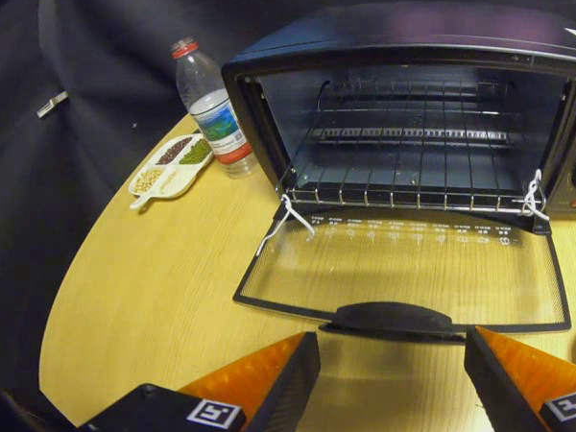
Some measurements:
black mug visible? No
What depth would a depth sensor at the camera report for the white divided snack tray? Roughly 51.6 centimeters
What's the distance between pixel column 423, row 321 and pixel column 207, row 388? Roughly 19.2 centimeters
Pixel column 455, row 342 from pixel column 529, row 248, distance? Roughly 12.5 centimeters
